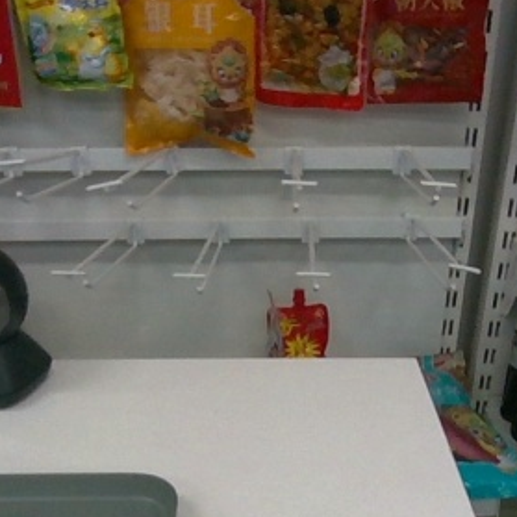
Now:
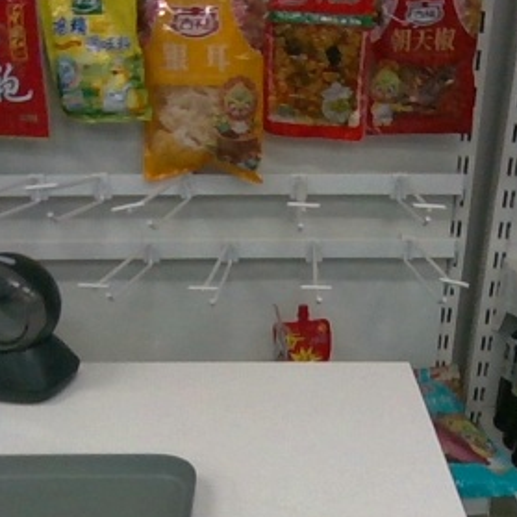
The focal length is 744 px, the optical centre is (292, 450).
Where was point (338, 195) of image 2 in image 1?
[336, 170]
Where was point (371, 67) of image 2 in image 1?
[373, 29]
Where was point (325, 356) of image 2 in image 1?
[322, 344]
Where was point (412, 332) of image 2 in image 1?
[415, 317]
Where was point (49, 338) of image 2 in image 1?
[15, 334]
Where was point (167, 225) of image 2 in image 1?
[152, 203]
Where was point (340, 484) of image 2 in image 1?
[341, 506]
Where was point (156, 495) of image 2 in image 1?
out of view
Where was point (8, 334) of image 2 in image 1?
out of view
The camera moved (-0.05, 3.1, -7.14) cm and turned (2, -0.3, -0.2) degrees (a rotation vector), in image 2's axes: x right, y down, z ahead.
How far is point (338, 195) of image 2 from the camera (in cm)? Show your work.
Same point in image 1: (336, 170)
Lens distortion: small
With the camera's turn undone = (336, 170) rotated by (-2, 0.3, 0.2) degrees = (340, 199)
Shift in y = 199 − 195 = 4 px, too small to triangulate
Estimated depth ≈ 113.5 cm
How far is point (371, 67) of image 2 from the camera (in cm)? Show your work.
Same point in image 1: (373, 29)
Lens distortion: small
With the camera's turn undone = (373, 29) rotated by (-2, 0.3, 0.2) degrees = (377, 63)
Shift in x = 377 − 371 = 6 px, too small to triangulate
Estimated depth ≈ 102.6 cm
